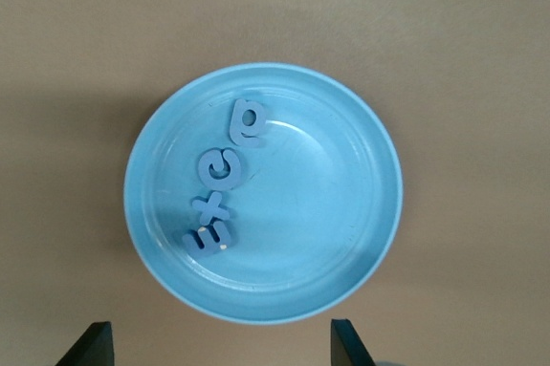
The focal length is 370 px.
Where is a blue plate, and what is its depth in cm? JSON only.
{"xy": [359, 143], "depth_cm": 26.5}
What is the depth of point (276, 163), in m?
0.274
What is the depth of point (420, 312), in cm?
32.0
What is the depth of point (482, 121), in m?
0.268
